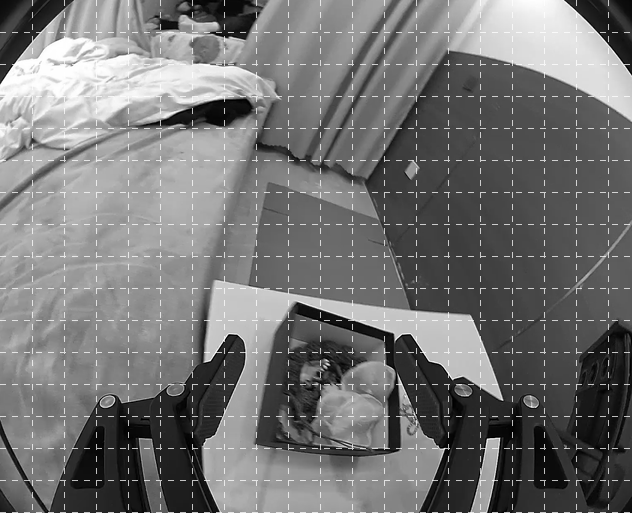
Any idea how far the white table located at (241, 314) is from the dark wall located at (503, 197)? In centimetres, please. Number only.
91.0
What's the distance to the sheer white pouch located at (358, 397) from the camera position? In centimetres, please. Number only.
17.5
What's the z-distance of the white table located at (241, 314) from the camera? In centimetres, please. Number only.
24.1
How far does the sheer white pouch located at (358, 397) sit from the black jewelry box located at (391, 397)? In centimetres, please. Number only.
3.6
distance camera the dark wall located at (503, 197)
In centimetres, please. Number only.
70.8
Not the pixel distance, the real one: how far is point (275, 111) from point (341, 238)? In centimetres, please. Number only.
84.4
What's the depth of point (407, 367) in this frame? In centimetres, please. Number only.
9.3
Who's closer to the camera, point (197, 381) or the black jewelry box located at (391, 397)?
point (197, 381)
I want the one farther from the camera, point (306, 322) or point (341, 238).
point (341, 238)
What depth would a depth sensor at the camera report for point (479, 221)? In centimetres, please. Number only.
79.9
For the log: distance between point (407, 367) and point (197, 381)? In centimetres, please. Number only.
8.1
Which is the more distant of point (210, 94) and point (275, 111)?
point (275, 111)
